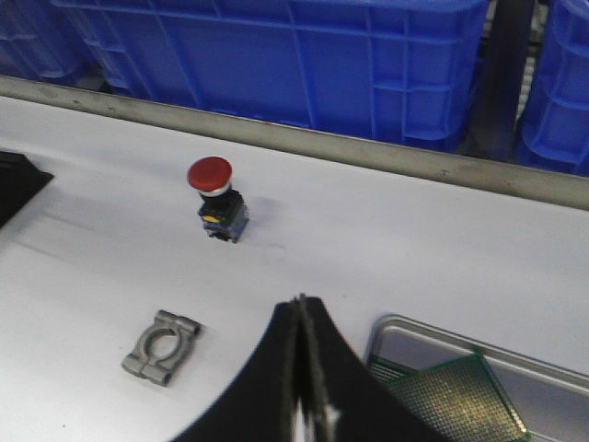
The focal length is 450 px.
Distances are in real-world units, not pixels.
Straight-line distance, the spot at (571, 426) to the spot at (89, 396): 33.3 cm.
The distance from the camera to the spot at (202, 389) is 33.5 cm.
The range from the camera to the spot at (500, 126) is 42.7 cm.
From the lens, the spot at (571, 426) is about 29.1 cm away.
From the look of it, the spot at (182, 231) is 44.0 cm from the camera.
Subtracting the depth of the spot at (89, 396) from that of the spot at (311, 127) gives 13.1 cm.
